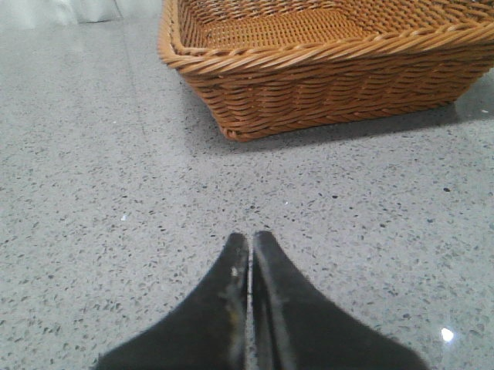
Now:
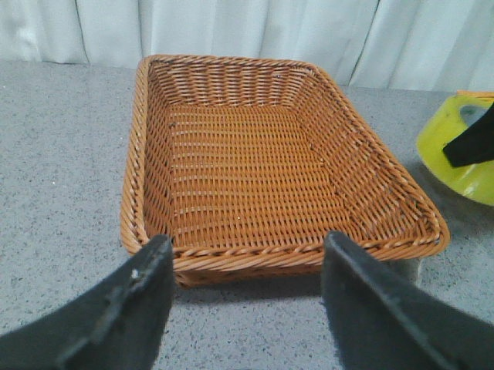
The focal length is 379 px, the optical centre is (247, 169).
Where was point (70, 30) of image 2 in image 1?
out of view
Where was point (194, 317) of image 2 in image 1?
[257, 161]
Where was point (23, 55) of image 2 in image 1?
[59, 19]
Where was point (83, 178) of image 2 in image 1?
[125, 85]
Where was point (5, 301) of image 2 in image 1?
[54, 171]
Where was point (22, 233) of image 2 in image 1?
[69, 125]
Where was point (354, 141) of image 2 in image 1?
out of view
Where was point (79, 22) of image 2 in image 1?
out of view
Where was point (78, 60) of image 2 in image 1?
[111, 15]
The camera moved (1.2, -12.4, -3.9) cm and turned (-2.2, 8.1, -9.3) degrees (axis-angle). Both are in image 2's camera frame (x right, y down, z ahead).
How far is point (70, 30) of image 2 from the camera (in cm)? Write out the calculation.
In image 1: out of view, so can't triangulate
Depth ≈ 53.5 cm
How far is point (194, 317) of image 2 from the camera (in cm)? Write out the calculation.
In image 1: (257, 161)
Lens distortion: small
Without the rotation = (257, 161) rotated by (2.2, -8.1, 9.3) degrees = (206, 144)
Disparity in y = 144 − 317 = -173 px
Pixels from centre = 144 − 169 = -25 px
Depth = (focal length × move down − pixels from centre × move ahead) / disparity = (379 × (-12.4) − (-25) × (-3.9)) / (-173) = (-4699.6 − 97.5) / (-173) = -4797.1 / (-173) = 27.7 cm
